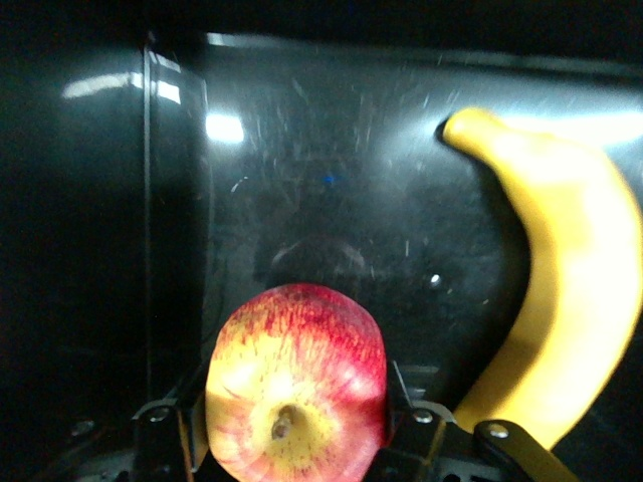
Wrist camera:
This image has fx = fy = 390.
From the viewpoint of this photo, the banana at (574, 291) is 15.5 centimeters away.
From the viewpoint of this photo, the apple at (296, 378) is 12.1 centimeters away.
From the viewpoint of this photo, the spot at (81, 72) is 14.4 centimeters away.
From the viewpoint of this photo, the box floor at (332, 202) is 19.1 centimeters away.
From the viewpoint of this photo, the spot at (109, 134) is 16.3 centimeters away.
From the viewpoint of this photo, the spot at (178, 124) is 18.7 centimeters away.
